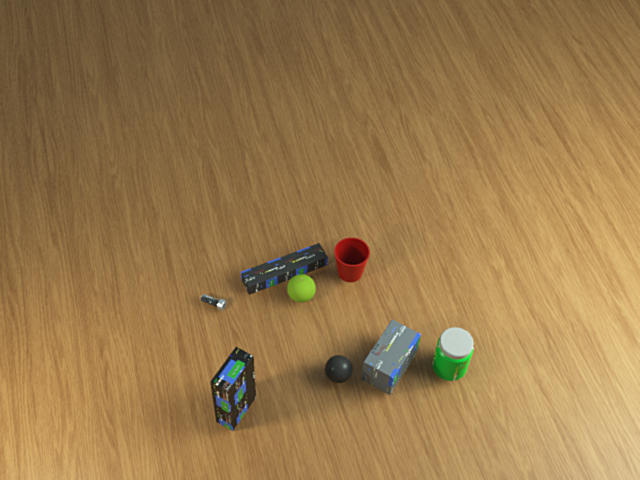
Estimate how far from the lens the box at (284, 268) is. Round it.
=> It's 2.0 metres away.
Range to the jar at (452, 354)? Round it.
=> Approximately 1.8 metres.
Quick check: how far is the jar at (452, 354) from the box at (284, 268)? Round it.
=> approx 0.4 metres
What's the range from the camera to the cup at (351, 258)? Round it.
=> Maybe 2.0 metres.
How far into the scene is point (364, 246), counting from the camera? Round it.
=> I'd estimate 2.0 metres.
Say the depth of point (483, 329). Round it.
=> Roughly 1.9 metres.
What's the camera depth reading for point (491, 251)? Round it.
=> About 2.1 metres from the camera.
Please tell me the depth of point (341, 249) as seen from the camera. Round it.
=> Roughly 2.0 metres.
